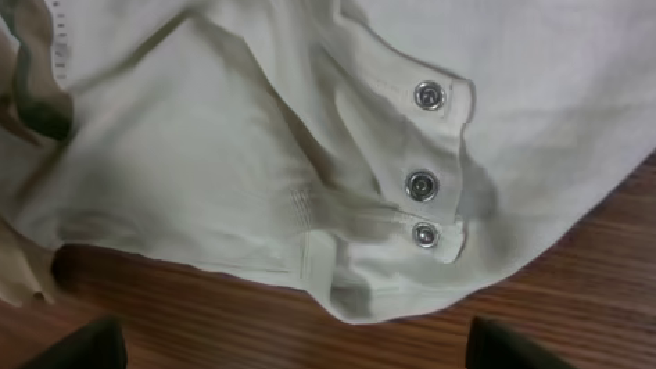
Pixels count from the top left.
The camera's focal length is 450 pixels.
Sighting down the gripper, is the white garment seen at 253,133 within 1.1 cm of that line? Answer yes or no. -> no
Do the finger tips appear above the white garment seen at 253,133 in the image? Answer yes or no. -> no
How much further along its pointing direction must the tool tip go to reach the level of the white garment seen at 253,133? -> 3.4 in
